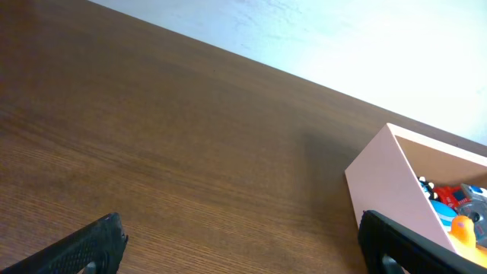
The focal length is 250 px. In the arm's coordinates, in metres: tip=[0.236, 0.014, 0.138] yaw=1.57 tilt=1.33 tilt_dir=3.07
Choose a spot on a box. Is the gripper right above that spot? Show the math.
Box: pixel (403, 155)
Where the gripper would land: below the picture
Gap right in the picture: about 0.205 m
Gap up in the picture: about 0.149 m
Picture right, in the arm's axes = (cos(yaw), sin(yaw)) = (cos(1.57), sin(1.57)) = (0.001, 1.000)
Picture up, in the arm's axes = (-sin(yaw), cos(yaw)) = (-1.000, 0.001)
Move = gap right * picture right + gap up * picture up = 0.205 * (0.001, 1.000) + 0.149 * (-1.000, 0.001) = (-0.149, 0.205) m
Goal = tip + move = (0.236, 0.014) + (-0.149, 0.205) = (0.087, 0.219) m
Distance to move = sqrt((-0.149)^2 + 0.205^2) = 0.253 m
Lined up (within 0.02 m)? 0.253 >= 0.02, so no
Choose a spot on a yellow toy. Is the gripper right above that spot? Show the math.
Yellow toy: pixel (472, 252)
Where the gripper would land: below the picture
Gap right in the picture: about 0.269 m
Gap up in the picture: about 0.064 m
Picture right, in the arm's axes = (cos(yaw), sin(yaw)) = (cos(1.57), sin(1.57)) = (0.001, 1.000)
Picture up, in the arm's axes = (-sin(yaw), cos(yaw)) = (-1.000, 0.001)
Move = gap right * picture right + gap up * picture up = 0.269 * (0.001, 1.000) + 0.064 * (-1.000, 0.001) = (-0.064, 0.269) m
Goal = tip + move = (0.236, 0.014) + (-0.064, 0.269) = (0.172, 0.283) m
Distance to move = sqrt((-0.064)^2 + 0.269^2) = 0.277 m
Lined up (within 0.02 m)? 0.277 >= 0.02, so no
